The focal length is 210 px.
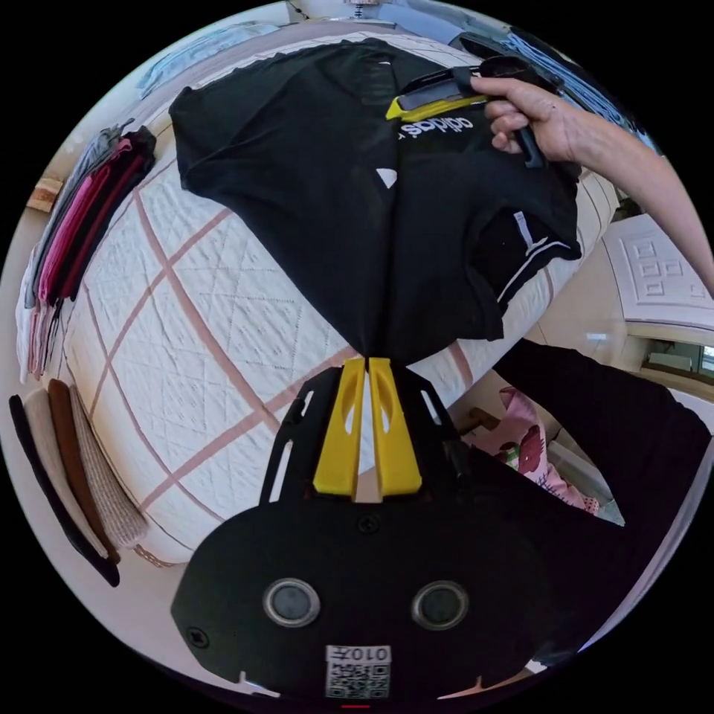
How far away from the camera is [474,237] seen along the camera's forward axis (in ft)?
0.50

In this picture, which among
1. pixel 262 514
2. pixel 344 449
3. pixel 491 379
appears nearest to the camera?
pixel 262 514

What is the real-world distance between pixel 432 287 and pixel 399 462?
0.14 m

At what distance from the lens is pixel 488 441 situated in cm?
50.9

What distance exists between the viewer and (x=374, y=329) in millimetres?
158

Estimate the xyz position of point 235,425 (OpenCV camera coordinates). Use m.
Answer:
(-0.115, 0.058, 0.168)

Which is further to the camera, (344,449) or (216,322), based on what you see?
(216,322)

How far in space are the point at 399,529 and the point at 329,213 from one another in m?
0.20

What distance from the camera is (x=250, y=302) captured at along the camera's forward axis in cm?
15.7

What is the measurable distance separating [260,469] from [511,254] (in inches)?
13.02

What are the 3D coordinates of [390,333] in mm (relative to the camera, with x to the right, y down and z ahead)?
(25, -24, 163)

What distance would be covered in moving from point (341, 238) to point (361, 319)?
0.07m

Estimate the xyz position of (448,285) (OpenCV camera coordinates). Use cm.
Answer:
(7.5, -6.5, 15.9)

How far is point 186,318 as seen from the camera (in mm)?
153

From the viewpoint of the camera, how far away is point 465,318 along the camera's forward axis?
164 millimetres

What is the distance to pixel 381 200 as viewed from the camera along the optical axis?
142 mm

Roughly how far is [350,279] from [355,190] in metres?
0.08

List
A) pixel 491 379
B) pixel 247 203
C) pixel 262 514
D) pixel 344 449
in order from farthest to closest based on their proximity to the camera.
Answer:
pixel 491 379 > pixel 247 203 > pixel 344 449 > pixel 262 514

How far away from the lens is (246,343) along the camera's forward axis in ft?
0.53

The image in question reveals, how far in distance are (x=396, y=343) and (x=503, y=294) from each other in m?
0.12

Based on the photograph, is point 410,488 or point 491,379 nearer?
point 410,488

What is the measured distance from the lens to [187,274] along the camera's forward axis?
0.15m

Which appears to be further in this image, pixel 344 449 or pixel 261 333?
pixel 261 333
